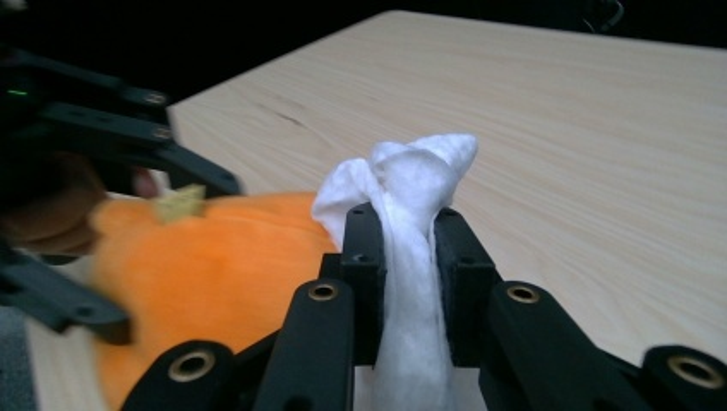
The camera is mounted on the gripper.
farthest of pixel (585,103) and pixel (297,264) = pixel (585,103)
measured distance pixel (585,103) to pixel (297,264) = 0.336 m
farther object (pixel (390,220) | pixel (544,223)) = pixel (544,223)
